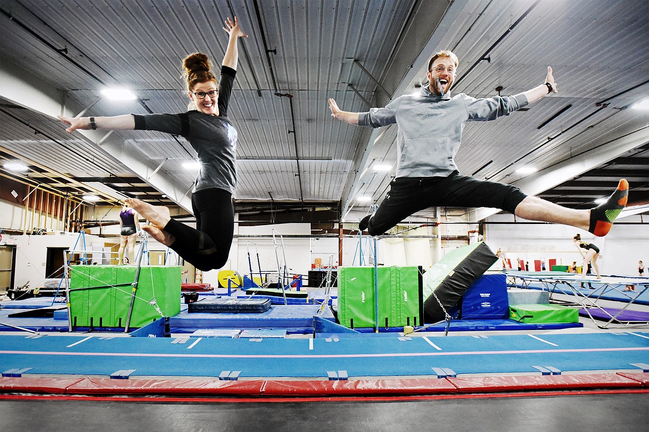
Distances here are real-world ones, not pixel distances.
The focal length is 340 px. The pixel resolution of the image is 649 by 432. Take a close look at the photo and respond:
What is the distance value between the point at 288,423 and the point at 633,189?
14.1m

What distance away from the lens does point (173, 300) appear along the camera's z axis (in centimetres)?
541

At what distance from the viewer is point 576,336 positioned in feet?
13.4

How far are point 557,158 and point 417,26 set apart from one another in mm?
7403

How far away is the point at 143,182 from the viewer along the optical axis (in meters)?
10.6

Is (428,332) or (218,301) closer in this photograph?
(428,332)

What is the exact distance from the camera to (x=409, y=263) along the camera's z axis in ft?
52.9

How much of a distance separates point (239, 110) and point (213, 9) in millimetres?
2363

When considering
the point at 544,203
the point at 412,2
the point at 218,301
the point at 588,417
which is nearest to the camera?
the point at 544,203

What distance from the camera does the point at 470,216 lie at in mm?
17078

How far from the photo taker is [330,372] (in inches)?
113

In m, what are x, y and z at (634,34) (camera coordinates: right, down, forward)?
(4.26, -2.50, 4.65)

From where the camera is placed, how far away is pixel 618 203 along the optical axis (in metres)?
1.57

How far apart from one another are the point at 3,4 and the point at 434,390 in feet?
20.6

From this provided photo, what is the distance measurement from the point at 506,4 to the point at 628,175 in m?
9.77

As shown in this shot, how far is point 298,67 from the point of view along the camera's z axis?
5328 mm

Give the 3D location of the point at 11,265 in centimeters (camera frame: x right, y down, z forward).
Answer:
(-1030, 162, 1113)

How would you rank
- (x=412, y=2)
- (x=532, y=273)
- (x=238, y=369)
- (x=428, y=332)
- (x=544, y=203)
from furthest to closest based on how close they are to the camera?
(x=532, y=273), (x=428, y=332), (x=412, y=2), (x=238, y=369), (x=544, y=203)

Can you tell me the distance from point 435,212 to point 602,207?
15412 mm

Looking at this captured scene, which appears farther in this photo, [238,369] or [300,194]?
[300,194]

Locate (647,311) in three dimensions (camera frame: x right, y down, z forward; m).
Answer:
(6.48, 1.92, 6.80)

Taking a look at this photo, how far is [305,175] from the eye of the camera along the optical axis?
10672mm

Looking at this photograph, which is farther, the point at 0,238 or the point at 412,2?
the point at 0,238
